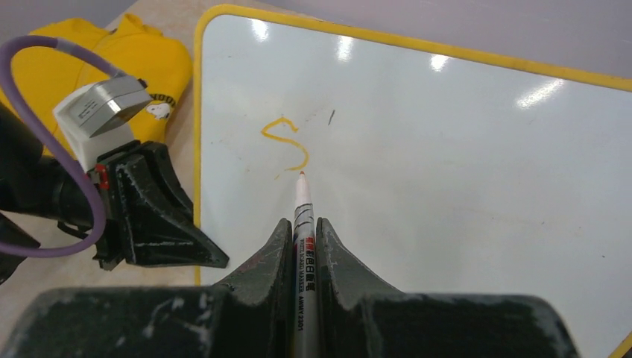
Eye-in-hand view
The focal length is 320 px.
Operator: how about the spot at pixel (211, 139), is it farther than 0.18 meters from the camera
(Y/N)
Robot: Y
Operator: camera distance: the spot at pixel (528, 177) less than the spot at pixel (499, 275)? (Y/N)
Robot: Y
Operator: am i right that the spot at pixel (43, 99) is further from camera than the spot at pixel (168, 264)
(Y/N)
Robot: Y
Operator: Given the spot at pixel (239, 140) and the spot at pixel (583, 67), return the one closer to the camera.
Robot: spot at pixel (239, 140)
